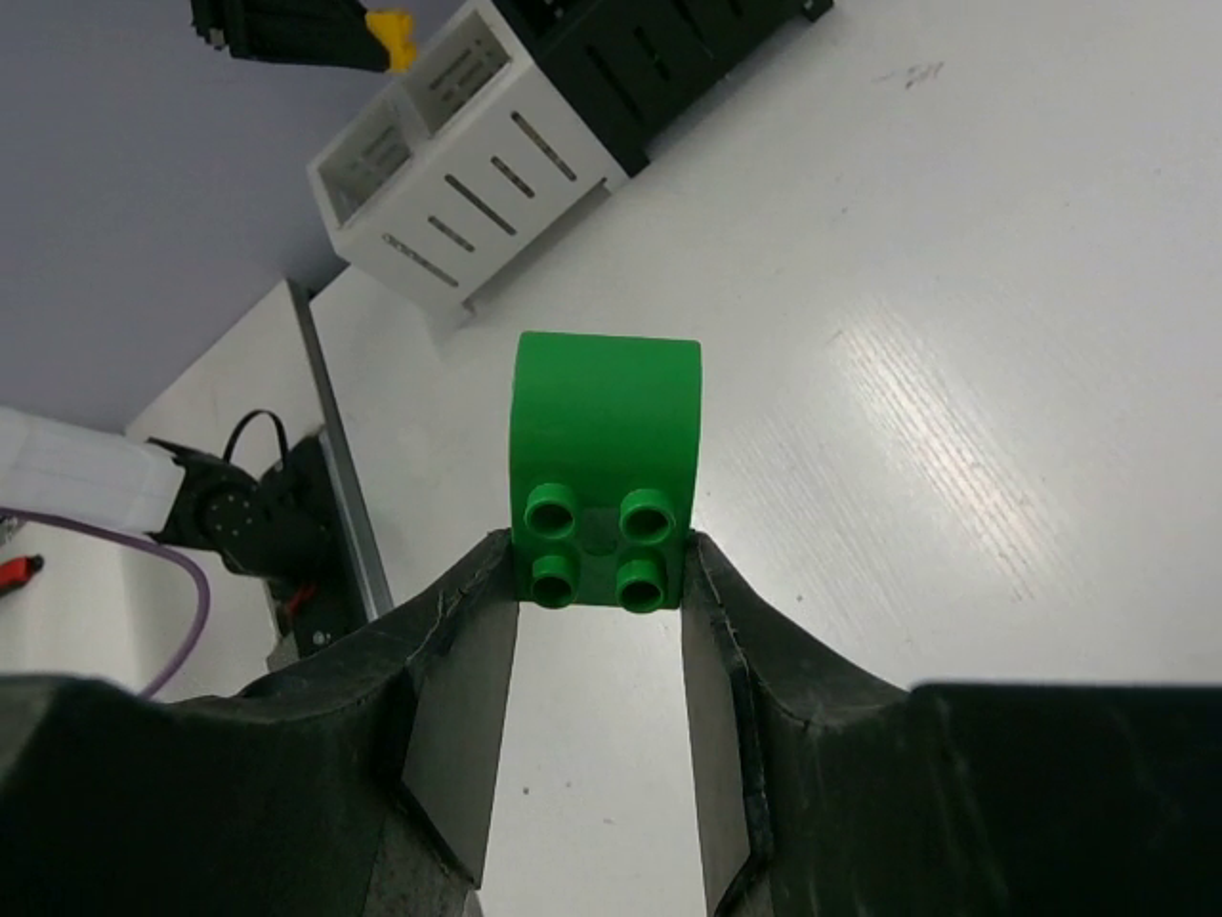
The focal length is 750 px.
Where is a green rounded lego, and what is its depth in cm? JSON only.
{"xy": [604, 419], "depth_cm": 12.7}
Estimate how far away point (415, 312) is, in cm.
66.3
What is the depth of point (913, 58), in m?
0.49
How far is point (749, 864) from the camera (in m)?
0.07
